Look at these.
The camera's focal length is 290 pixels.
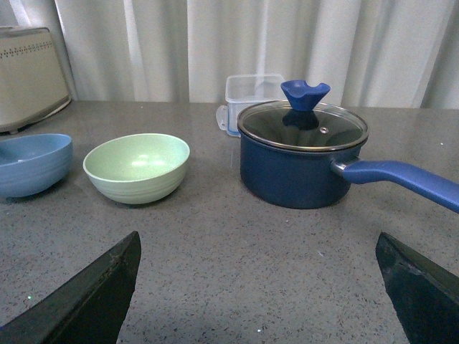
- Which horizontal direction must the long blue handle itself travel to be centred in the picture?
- left
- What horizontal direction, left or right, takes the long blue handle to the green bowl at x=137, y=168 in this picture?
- left
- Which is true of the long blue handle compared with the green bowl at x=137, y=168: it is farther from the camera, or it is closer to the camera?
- closer
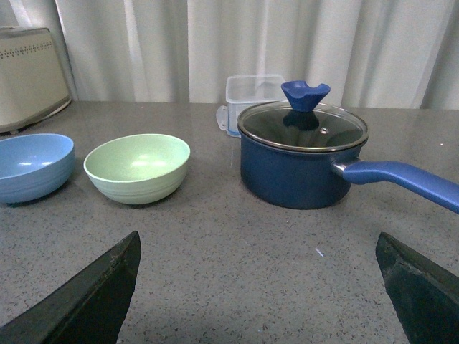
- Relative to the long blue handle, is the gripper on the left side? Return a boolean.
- true
